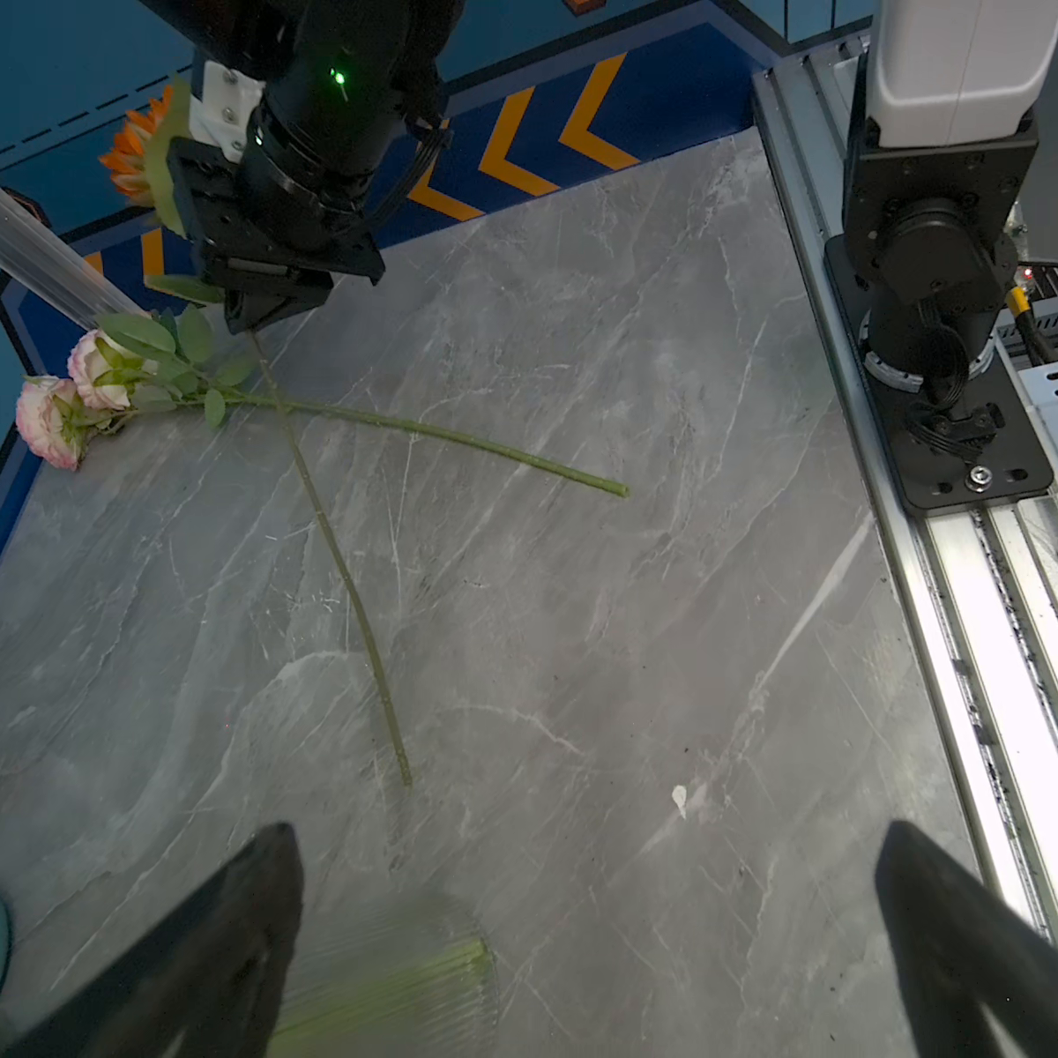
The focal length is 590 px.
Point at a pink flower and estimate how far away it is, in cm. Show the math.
Pixel: (50, 402)
Opposite edges: (49, 462), (53, 377)
Apparent size = √((53 - 49)² + (462 - 377)²) = 85 px
Physical size ≈ 7.1 cm
Distance from the camera = focal length × physical size / apparent size = 590 × 7.1 / 85 = 49.3 cm
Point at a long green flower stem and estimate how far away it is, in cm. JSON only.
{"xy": [279, 402], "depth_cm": 50.3}
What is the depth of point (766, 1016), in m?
0.248
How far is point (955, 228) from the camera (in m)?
0.232
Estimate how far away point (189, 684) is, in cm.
40.8
